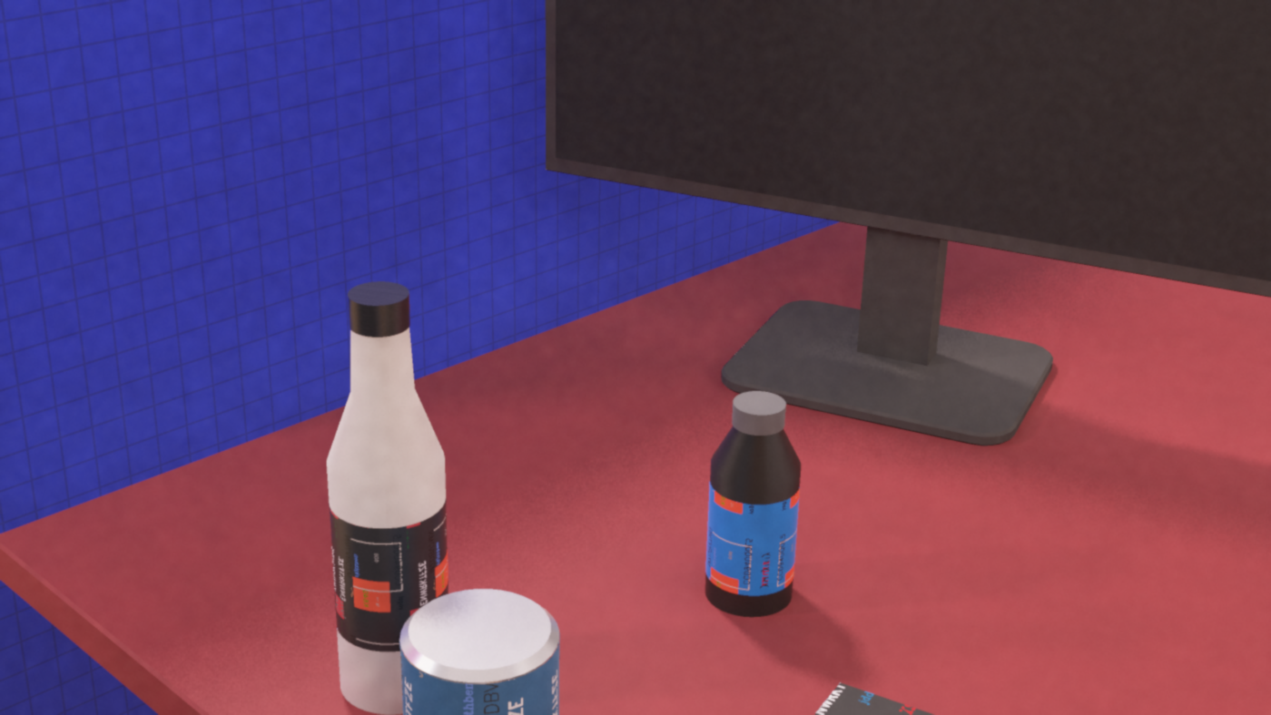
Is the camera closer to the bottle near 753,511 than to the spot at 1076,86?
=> yes
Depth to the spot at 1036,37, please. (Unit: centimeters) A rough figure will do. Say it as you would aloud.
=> one hundred eighteen centimetres
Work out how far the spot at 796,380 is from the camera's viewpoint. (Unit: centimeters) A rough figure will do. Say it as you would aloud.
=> one hundred twenty-nine centimetres
